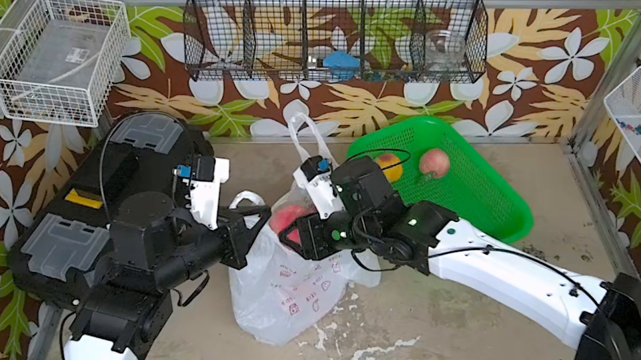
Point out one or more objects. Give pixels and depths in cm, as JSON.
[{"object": "blue object in basket", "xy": [341, 65], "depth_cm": 96.2}, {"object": "black wire basket", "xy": [277, 27], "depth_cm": 98.7}, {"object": "black toolbox", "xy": [147, 151], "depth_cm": 96.9}]
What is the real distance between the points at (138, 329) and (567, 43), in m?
1.020
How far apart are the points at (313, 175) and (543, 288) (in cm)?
34.5
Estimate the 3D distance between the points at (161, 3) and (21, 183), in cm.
43.4
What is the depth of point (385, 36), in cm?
102.3
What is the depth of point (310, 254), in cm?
70.2
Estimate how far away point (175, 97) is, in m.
1.174
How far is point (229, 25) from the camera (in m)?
0.991
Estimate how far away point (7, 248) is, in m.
0.853
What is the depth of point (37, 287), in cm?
83.6
